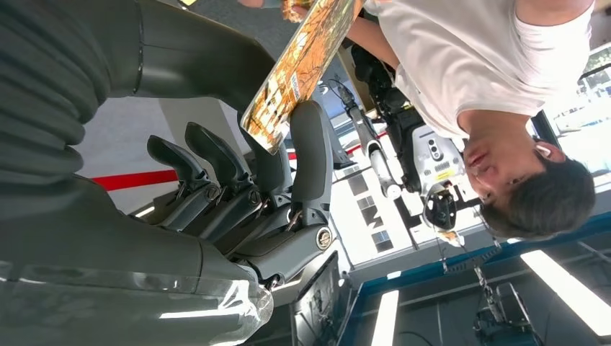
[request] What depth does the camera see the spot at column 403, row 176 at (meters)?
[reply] The scene depth at the spot at column 403, row 176 is 1.95m.
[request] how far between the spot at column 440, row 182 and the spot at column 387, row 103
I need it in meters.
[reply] The direct distance between the spot at column 440, row 182 and the spot at column 387, row 103 works out to 0.54m.
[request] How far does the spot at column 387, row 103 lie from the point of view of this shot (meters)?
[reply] The scene depth at the spot at column 387, row 103 is 1.84m.
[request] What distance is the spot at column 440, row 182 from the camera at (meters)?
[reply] The estimated depth of the spot at column 440, row 182 from the camera is 1.81m.
